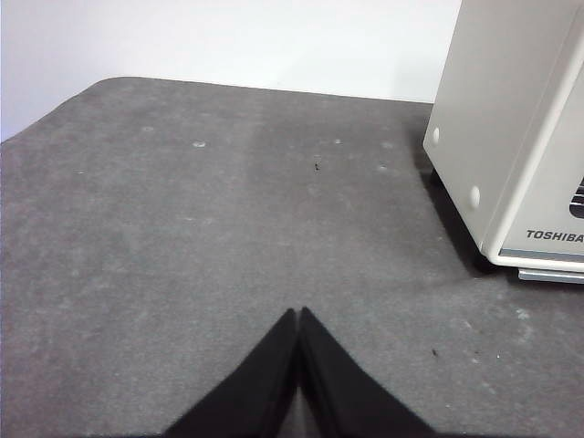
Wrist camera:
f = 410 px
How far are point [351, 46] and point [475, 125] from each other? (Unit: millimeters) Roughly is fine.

392 millimeters

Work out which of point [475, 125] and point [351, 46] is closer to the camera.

Point [475, 125]

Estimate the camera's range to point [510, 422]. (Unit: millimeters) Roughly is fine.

230 millimeters

